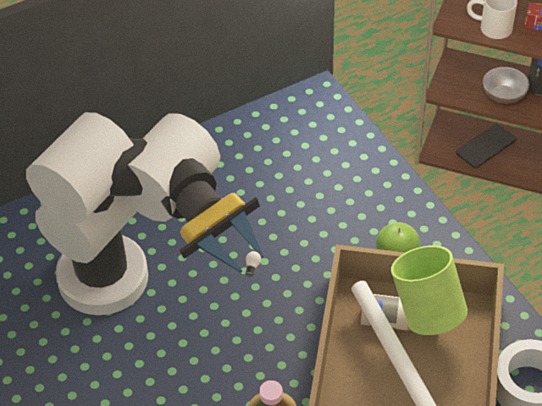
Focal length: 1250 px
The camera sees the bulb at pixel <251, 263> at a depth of 171 centimetres.
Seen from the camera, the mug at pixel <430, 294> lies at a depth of 180 centimetres.
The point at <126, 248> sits 201 centimetres from the camera.
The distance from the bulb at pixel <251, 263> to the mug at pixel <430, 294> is 27 centimetres.
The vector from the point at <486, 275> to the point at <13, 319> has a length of 74 centimetres.
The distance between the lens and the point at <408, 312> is 183 centimetres.
